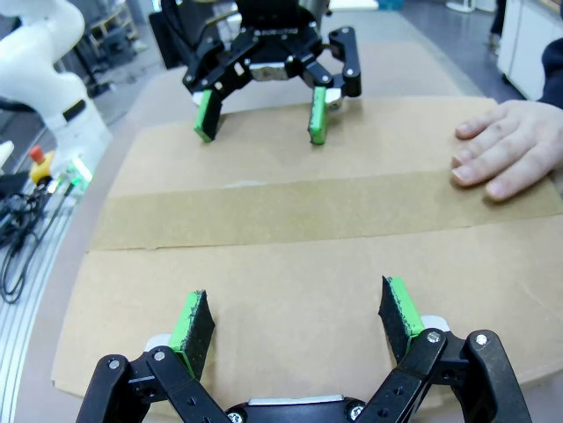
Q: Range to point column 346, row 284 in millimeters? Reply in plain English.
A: Looks like 159mm.
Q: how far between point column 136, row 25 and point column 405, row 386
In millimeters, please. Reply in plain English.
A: Looks like 4640mm.
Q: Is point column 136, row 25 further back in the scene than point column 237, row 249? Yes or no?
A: Yes
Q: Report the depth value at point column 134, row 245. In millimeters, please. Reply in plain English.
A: Its depth is about 187mm.
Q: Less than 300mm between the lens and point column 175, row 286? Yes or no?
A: Yes
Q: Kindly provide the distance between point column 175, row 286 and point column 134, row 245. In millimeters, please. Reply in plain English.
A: I get 45mm.
